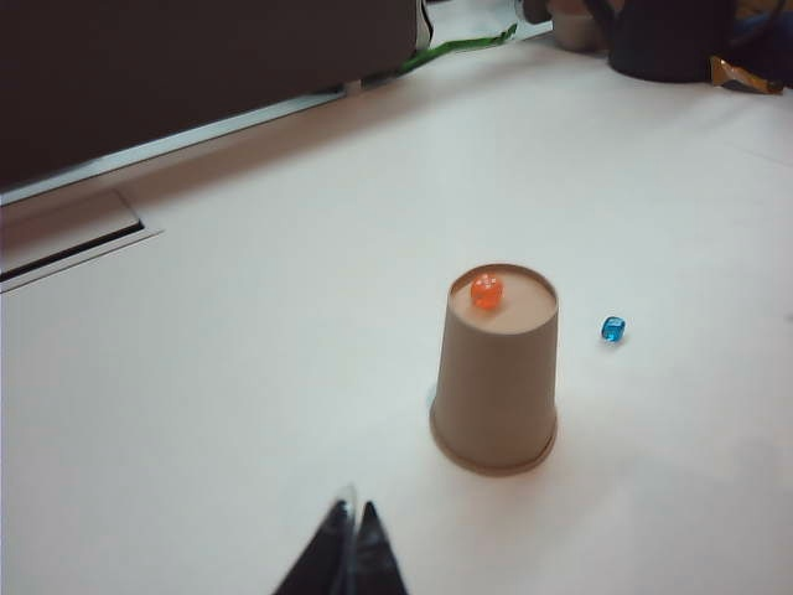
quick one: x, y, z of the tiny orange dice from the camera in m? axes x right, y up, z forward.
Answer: (0.037, 0.005, 0.265)
